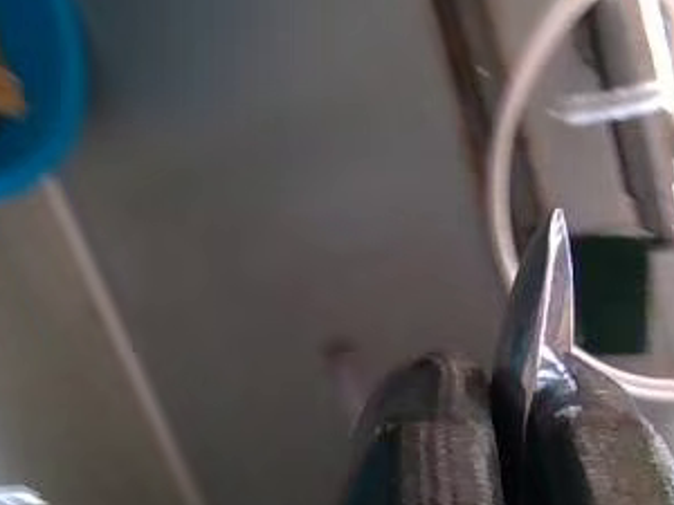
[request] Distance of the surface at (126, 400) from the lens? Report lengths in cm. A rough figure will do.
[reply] 49 cm
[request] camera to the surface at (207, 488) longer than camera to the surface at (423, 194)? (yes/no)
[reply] Yes
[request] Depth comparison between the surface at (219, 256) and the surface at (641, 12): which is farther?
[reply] The surface at (219, 256)
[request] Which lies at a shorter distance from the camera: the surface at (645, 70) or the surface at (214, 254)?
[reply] The surface at (645, 70)
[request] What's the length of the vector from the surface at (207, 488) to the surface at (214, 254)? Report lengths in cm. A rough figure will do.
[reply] 14 cm
